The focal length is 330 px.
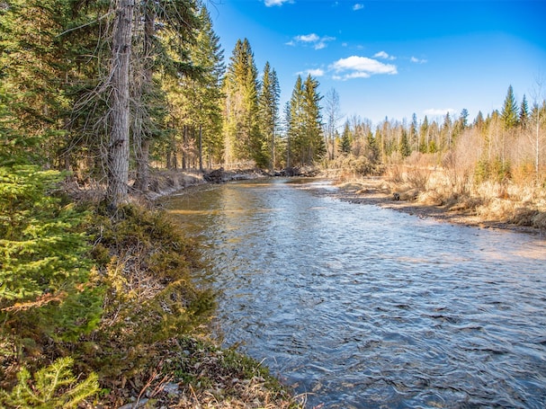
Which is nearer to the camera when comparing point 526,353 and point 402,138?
point 526,353

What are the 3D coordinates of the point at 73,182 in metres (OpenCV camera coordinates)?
(-4.36, -0.47, 7.14)

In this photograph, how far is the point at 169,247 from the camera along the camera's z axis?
6644 mm

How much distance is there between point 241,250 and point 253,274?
1906 mm

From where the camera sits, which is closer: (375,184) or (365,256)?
(365,256)

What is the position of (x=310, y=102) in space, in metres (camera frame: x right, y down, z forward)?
(6.11, -16.47, 53.41)

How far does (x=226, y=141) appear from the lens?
4697 cm

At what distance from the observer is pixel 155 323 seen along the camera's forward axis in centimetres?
365

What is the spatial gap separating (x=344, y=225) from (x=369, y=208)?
4.99 m

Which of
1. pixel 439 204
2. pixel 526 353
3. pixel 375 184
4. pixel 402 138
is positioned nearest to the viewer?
pixel 526 353

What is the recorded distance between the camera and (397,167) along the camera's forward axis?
23.8 m

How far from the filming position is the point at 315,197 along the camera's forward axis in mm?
22013

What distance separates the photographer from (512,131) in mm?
41956

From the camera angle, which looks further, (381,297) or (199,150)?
(199,150)

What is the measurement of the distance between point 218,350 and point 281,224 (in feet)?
30.2

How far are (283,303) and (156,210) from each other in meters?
3.80

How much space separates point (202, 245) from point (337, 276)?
3.98 meters

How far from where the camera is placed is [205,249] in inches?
347

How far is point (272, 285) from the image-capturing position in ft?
21.1

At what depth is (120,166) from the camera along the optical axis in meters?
6.69

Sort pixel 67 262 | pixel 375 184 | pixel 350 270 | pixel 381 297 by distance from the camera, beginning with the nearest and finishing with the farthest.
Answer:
pixel 67 262 < pixel 381 297 < pixel 350 270 < pixel 375 184

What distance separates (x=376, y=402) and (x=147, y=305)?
2507 mm

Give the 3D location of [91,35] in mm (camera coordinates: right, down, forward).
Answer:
(-4988, -4640, 8983)
